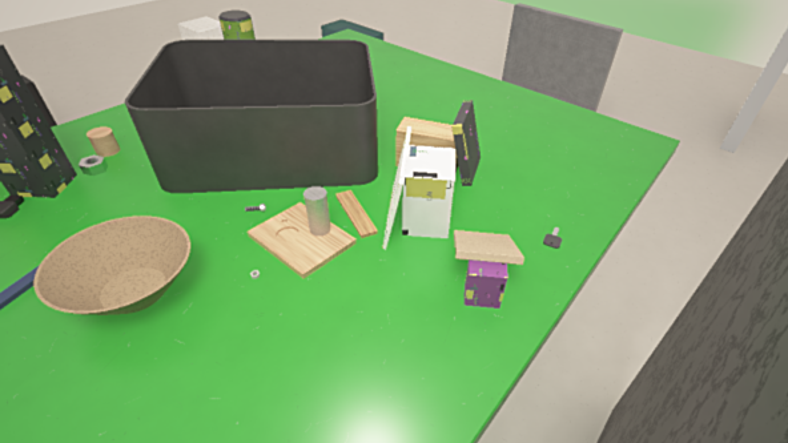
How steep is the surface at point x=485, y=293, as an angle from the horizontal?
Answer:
90 degrees
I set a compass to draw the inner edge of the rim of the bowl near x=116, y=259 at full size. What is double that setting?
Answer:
15 cm
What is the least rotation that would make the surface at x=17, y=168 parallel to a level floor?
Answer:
90 degrees
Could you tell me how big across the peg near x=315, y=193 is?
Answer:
3 cm
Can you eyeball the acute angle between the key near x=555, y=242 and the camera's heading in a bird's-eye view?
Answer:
27 degrees
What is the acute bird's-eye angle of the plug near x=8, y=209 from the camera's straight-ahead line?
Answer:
7 degrees
